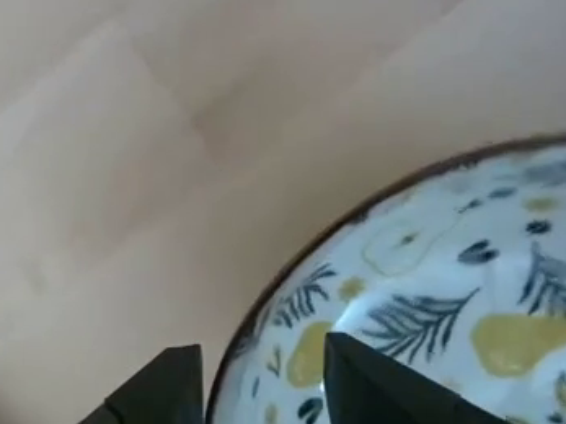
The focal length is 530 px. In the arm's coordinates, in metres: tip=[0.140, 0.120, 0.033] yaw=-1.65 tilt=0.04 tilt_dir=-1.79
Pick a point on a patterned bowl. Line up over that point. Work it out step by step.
Patterned bowl: pixel (522, 271)
Going straight down, the gripper lands at: (241, 278)
Error right in the image ≈ 0.068 m
Error up in the image ≈ 0.008 m
Image right, in the arm's axes = (cos(yaw), sin(yaw)) = (cos(-1.65), sin(-1.65)) = (-0.079, -0.997)
Image up, in the arm's axes = (-sin(yaw), cos(yaw)) = (0.997, -0.079)
Move = error right · image right + error up · image up = 0.068 · (-0.079, -0.997) + 0.008 · (0.997, -0.079) = (0.003, -0.068) m
New position = tip + move = (0.140, 0.120) + (0.003, -0.068) = (0.143, 0.052) m
Length of the move = √(0.003² + (-0.068)²) = 0.068 m
Lined up before the move (within 0.02 m)? 0.068 ≥ 0.02, so no
